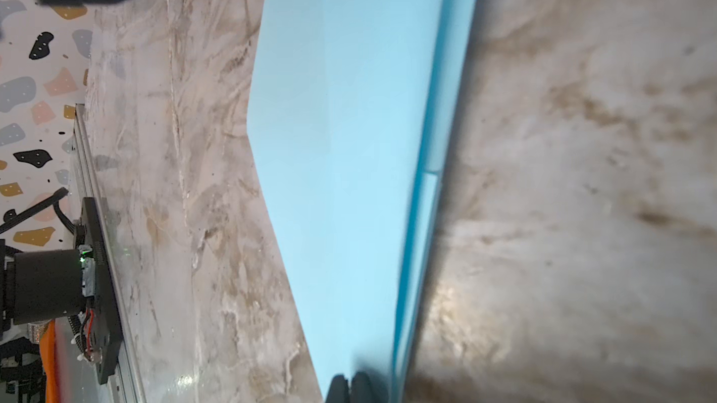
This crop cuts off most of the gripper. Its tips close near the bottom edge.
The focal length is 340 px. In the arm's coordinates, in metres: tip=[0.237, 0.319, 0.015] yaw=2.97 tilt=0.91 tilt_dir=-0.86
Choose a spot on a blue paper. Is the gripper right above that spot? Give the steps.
Blue paper: pixel (346, 160)
Where the gripper would land: (360, 385)
Gap right in the image ≈ -0.003 m
Gap up in the image ≈ 0.061 m
Image right, in the arm's axes = (cos(yaw), sin(yaw)) = (cos(2.97), sin(2.97)) = (-0.985, 0.171)
Image up, in the arm's axes = (-sin(yaw), cos(yaw)) = (-0.171, -0.985)
Move = gap right × image right + gap up × image up = -0.003 × (-0.985, 0.171) + 0.061 × (-0.171, -0.985) = (-0.007, -0.061) m
Target = tip + move = (0.237, 0.319) + (-0.007, -0.061) = (0.230, 0.258) m
Distance to move = √((-0.007)² + (-0.061)²) = 0.061 m
Lined up (within 0.02 m)? 0.061 ≥ 0.02, so no
